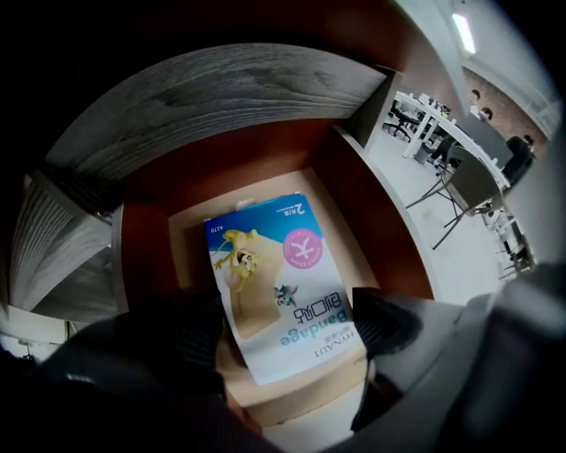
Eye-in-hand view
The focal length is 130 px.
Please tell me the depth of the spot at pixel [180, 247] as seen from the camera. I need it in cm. approx. 12 cm
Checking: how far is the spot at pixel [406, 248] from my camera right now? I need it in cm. approx. 9 cm
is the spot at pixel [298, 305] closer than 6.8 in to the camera yes
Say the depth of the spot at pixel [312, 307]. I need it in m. approx. 0.08 m
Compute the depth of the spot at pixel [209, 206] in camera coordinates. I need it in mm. approx. 134 mm
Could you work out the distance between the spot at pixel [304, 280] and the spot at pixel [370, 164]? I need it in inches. approx. 4 in
